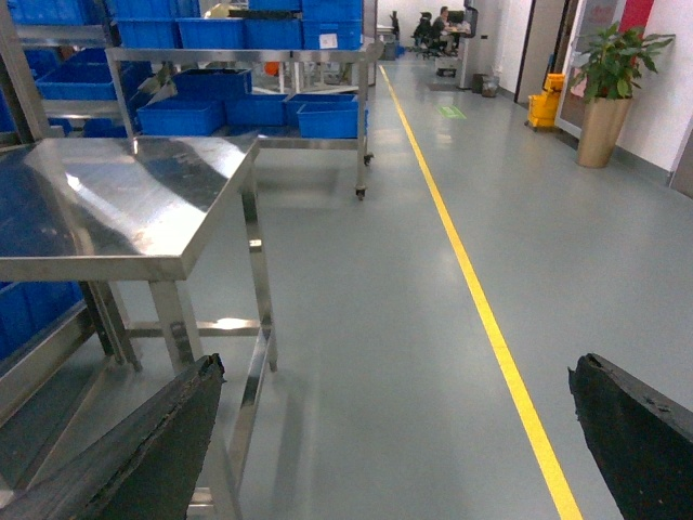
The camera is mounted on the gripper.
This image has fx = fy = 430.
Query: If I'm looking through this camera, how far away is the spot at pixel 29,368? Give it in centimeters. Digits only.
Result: 112.7
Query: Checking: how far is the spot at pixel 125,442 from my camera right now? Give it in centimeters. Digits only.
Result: 7.0
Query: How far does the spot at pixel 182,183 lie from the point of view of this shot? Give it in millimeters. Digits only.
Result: 829
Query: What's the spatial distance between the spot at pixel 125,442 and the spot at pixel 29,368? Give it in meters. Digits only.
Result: 1.349
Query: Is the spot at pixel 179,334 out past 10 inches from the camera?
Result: yes
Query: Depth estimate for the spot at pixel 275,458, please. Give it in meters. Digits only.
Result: 1.204
